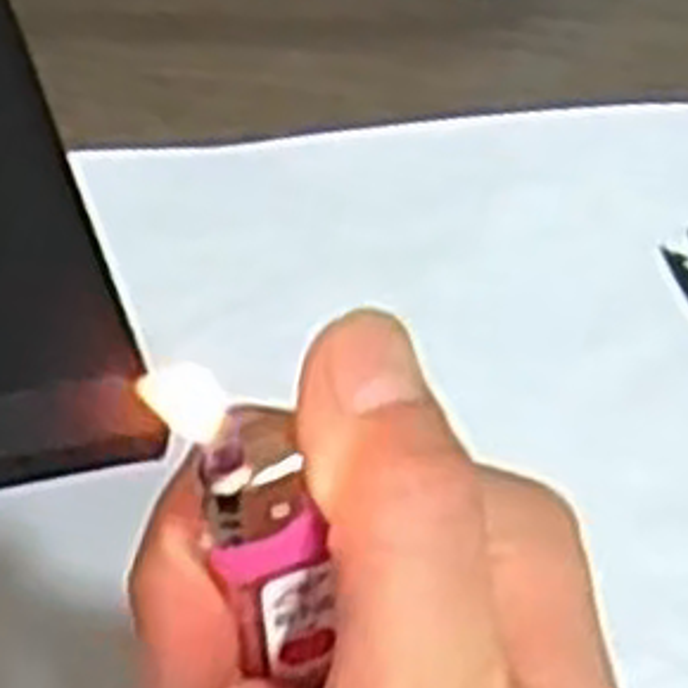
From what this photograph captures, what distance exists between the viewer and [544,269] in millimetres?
547

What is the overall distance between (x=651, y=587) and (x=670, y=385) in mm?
66

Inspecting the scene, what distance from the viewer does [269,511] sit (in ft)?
0.737

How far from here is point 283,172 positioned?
53.7 cm

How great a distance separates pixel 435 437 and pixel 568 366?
0.318m

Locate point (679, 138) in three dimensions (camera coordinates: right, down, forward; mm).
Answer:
(113, -70, 573)

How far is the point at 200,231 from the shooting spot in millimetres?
516

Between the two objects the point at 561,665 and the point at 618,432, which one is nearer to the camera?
the point at 561,665

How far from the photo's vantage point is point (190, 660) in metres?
0.232

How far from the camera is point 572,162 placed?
564 millimetres

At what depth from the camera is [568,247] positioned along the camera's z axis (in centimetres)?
55.1

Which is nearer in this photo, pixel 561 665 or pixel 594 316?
pixel 561 665

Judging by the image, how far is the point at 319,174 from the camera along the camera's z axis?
1.777 feet

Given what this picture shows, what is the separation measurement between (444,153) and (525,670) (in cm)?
35.1

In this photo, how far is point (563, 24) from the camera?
2.003ft

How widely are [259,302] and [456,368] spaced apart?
6.7 centimetres

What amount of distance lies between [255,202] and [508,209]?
87mm

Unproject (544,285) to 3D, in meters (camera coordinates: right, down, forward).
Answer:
(0.065, -0.019, 0.545)

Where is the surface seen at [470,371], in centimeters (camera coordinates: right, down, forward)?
(4.0, 0.9, 53.1)

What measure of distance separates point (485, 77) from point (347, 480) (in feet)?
1.296
